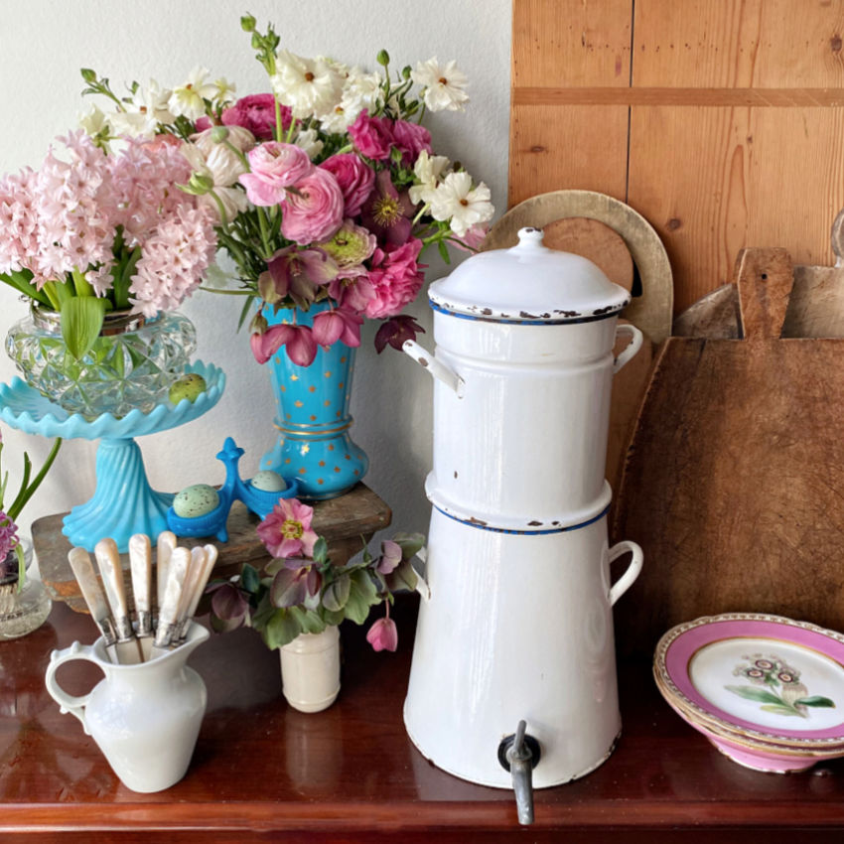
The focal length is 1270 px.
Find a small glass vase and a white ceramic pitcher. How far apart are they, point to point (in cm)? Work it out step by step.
Small glass vase: pixel (107, 362), depth ~ 105.6 cm
White ceramic pitcher: pixel (139, 711), depth ~ 98.8 cm
Difference across the image ~ 27.7 cm
Depth difference = 105.6 - 98.8 = 6.8 cm
Total distance = sqrt(difference across the image**2 + depth difference**2) = sqrt(27.7**2 + 6.8**2) = 28.5 cm
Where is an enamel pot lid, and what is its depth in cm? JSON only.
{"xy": [527, 286], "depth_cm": 93.8}
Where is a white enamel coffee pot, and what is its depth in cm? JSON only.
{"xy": [522, 383], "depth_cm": 95.3}
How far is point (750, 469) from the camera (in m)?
1.159
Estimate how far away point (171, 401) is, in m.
1.087
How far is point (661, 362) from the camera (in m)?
1.138
